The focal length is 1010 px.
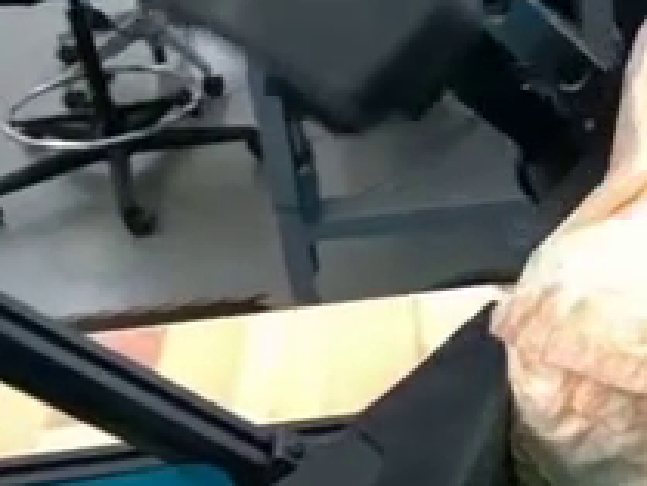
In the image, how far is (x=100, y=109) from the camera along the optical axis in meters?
2.646

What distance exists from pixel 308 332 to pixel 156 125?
2.192 metres

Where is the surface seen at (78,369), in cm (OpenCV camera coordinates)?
(-8.4, 4.5, 39.4)

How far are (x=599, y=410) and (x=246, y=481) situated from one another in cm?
34.8

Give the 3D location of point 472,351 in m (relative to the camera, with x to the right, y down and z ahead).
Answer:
(0.014, 0.010, 0.090)

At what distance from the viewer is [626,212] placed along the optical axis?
91 millimetres

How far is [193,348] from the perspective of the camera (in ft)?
1.937

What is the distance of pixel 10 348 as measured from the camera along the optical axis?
38.6 cm

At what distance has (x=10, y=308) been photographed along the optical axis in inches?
15.38

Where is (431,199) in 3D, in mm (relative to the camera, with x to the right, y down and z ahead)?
(218, -85, 1970)

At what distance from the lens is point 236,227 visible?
2366 millimetres

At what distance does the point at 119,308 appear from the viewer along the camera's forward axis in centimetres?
216.9

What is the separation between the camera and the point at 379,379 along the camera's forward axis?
0.533 meters

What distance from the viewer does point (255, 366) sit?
565 mm
